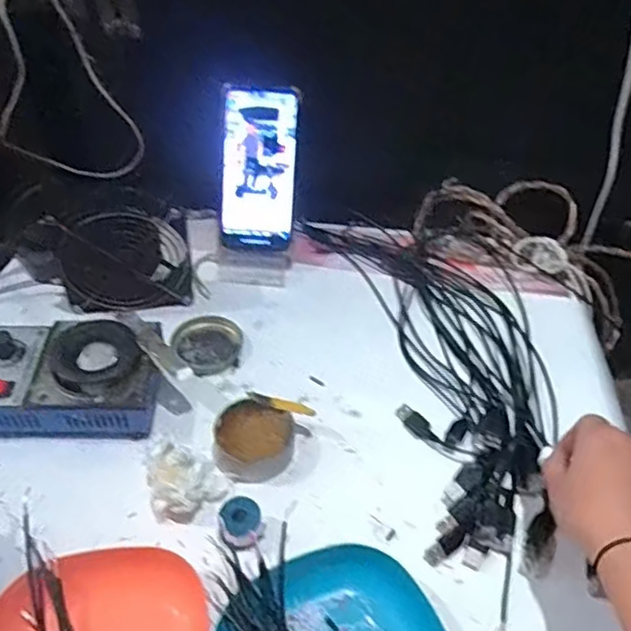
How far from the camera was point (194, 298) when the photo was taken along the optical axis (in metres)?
0.66

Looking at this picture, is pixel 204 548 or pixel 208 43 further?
pixel 208 43

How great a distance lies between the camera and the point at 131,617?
0.42m

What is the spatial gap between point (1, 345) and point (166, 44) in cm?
33.7

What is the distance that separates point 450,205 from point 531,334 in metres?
0.18

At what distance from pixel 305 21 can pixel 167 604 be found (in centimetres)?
55.7

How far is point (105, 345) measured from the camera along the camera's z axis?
536 millimetres

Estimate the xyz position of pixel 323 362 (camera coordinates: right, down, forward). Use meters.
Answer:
(0.008, 0.044, 0.606)

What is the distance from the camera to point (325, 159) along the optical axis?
28.95 inches

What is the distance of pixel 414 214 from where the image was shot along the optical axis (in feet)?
2.42

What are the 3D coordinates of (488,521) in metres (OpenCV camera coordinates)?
(0.129, 0.154, 0.489)

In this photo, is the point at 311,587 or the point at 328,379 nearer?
the point at 311,587

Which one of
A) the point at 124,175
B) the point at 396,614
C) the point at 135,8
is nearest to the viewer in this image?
the point at 396,614

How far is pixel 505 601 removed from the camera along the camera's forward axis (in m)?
0.45

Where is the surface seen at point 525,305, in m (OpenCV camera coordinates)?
(0.212, -0.010, 0.660)

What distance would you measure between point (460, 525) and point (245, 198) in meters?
0.38

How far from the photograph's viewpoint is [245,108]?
65.0 cm

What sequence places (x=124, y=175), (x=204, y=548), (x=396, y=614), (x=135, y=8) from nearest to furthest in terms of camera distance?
(x=396, y=614) → (x=204, y=548) → (x=135, y=8) → (x=124, y=175)

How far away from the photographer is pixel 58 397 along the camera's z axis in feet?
1.71

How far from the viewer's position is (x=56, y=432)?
0.52 meters

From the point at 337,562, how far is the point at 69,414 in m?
0.24

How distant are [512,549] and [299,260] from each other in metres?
0.36

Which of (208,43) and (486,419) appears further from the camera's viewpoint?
(208,43)
